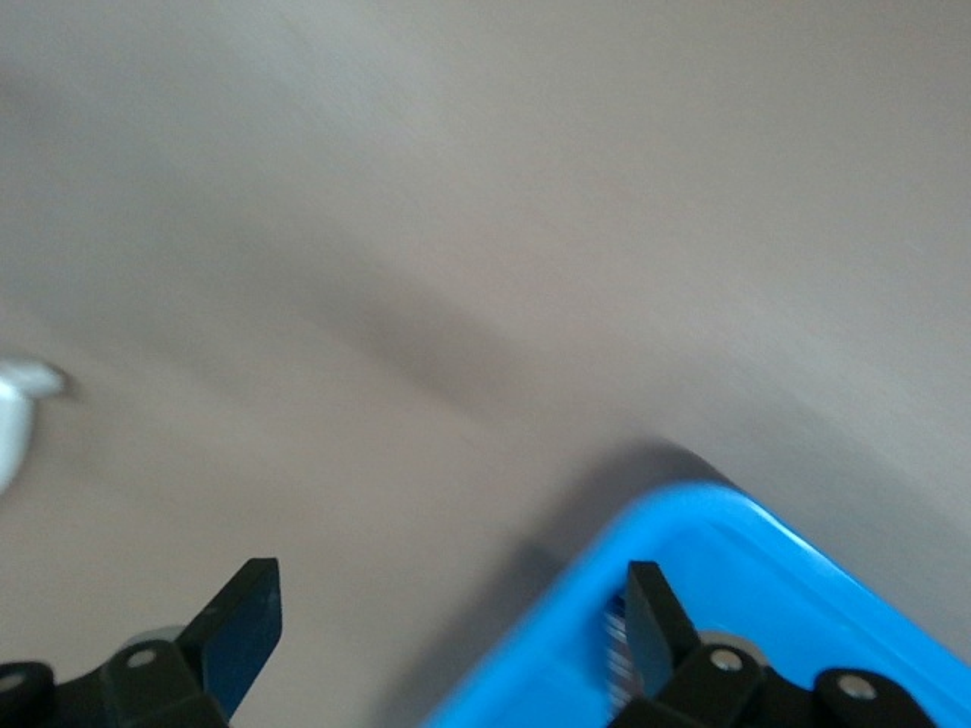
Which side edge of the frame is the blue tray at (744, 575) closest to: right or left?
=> right
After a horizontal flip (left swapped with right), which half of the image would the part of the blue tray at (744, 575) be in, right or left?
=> left
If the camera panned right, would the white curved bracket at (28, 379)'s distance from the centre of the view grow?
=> yes
